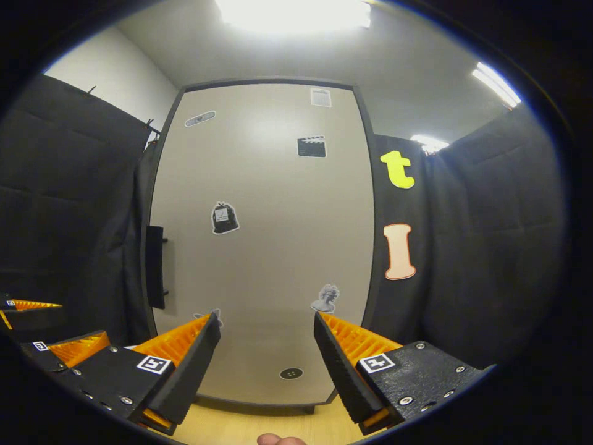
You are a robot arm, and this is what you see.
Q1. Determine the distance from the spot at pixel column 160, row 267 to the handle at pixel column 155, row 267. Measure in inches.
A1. approx. 0.3 in

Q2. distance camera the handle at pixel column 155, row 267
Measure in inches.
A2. approx. 9.3 in

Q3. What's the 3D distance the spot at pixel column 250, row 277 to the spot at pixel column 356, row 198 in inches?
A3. approx. 8.2 in

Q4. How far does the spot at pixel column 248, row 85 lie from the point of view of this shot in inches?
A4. approx. 11.8 in

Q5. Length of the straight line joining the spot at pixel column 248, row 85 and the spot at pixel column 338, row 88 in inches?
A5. approx. 7.2 in

